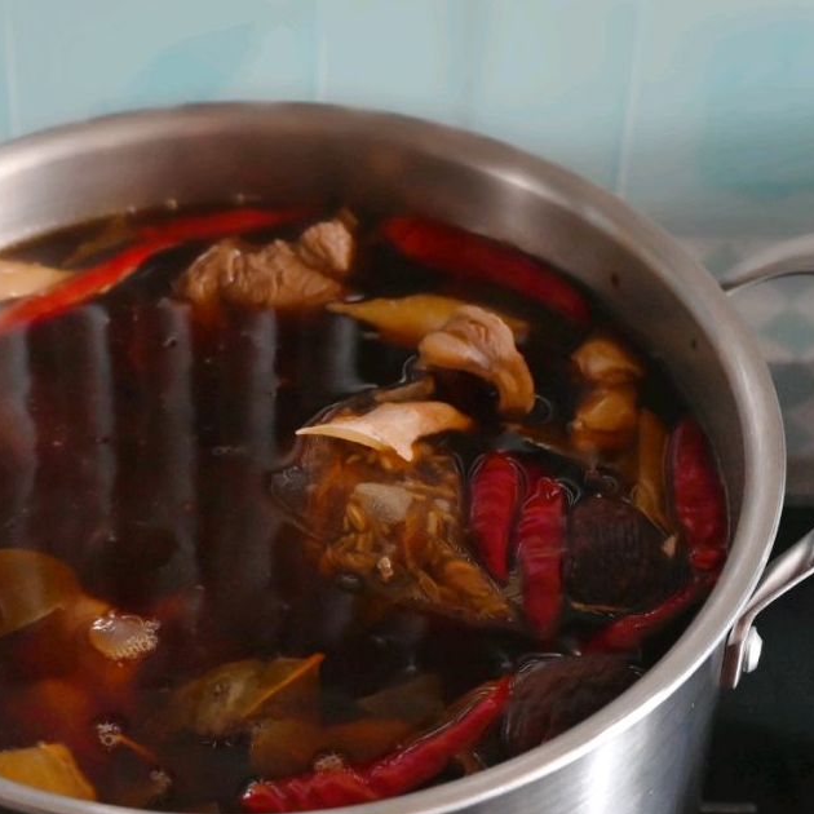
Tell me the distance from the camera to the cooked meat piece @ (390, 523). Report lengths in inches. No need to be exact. 26
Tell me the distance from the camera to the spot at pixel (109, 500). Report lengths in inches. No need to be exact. 27
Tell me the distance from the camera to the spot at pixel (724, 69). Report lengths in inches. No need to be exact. 30
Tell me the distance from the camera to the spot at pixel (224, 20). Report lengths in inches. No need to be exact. 30
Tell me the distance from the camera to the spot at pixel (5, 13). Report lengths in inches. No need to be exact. 30
